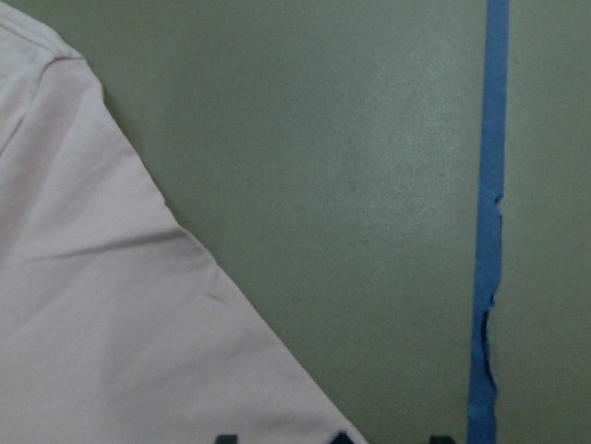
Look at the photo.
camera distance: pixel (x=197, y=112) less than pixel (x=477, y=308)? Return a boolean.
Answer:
false
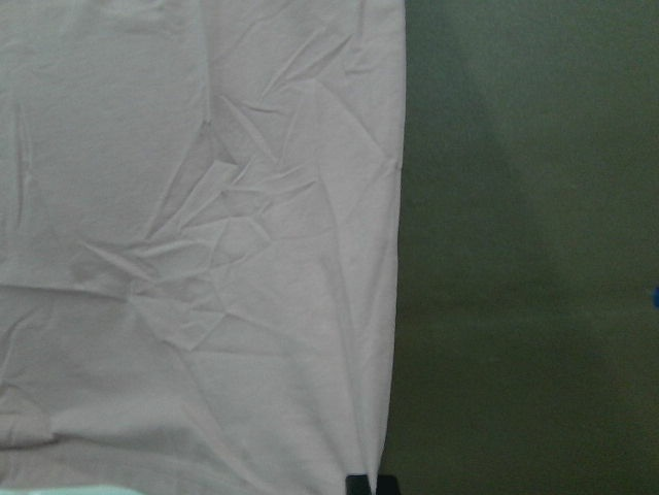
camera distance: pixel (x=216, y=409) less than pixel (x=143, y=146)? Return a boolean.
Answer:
true
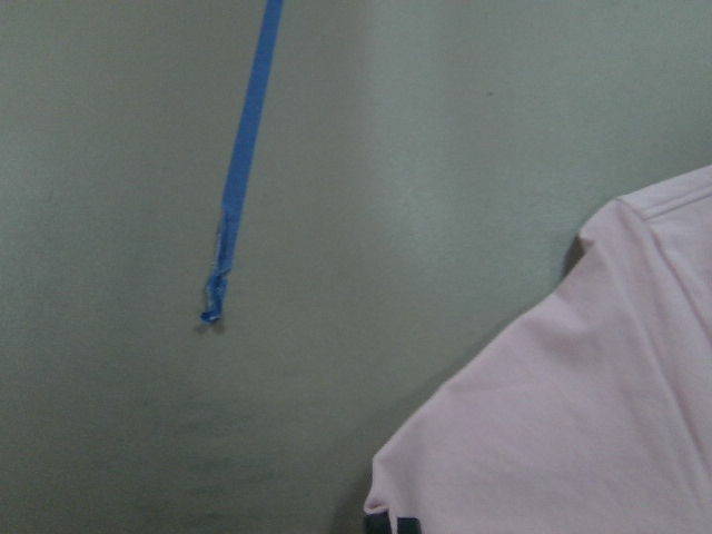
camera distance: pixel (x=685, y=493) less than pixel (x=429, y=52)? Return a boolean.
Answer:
true
